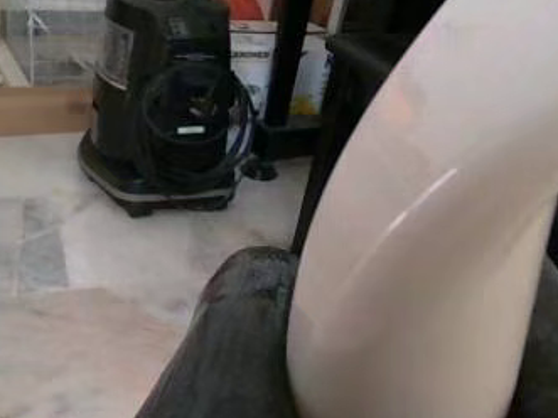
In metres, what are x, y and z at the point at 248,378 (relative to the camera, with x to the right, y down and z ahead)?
(-0.003, 0.016, 0.062)

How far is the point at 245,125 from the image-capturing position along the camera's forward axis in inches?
52.00

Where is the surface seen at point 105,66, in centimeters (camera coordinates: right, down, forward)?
(-32.7, -26.7, 129.6)

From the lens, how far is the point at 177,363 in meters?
0.070

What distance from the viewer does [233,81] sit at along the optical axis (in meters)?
1.267

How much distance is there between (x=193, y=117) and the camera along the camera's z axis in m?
1.241

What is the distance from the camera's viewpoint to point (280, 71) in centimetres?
146.0

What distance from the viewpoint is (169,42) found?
1.182 m

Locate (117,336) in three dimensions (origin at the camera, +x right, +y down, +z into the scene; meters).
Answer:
(-0.250, 0.196, 1.030)

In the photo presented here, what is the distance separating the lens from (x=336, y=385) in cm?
5.9

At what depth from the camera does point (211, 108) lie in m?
1.249

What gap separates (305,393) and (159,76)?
1.160 m

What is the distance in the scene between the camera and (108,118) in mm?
1299

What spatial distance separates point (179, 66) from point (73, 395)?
0.582 metres
